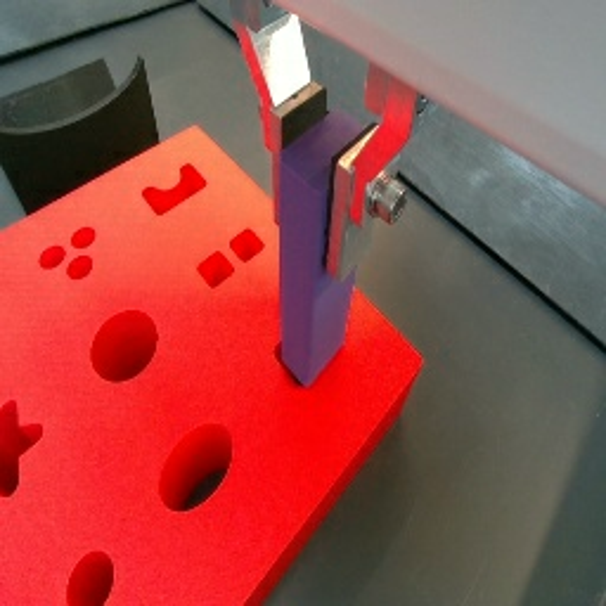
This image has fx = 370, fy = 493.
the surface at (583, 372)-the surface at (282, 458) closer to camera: the surface at (282, 458)
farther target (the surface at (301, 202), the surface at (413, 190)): the surface at (413, 190)
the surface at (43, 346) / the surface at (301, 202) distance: 161 millimetres
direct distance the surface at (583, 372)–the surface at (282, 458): 239 millimetres
